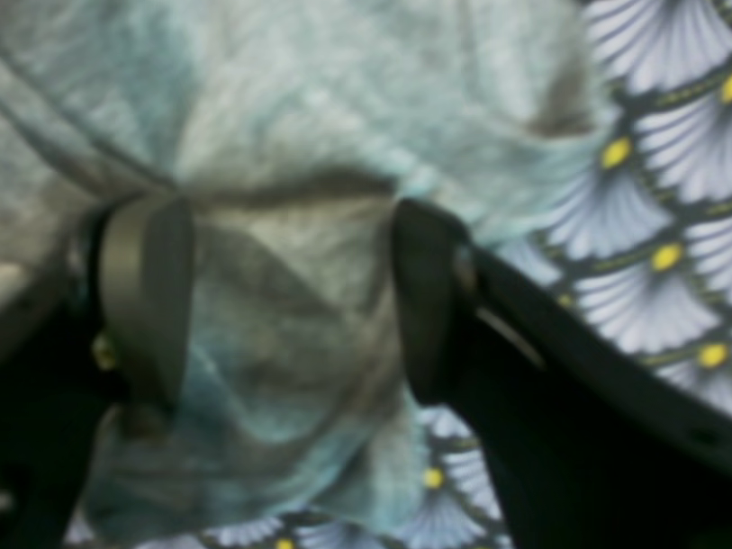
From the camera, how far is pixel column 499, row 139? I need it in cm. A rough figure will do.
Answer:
~10 cm.
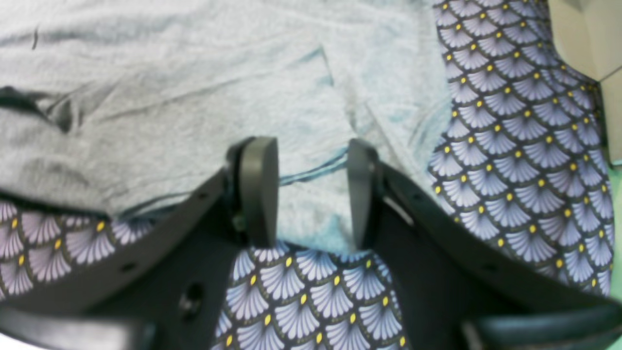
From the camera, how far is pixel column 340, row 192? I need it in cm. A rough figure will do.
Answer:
~20 cm.
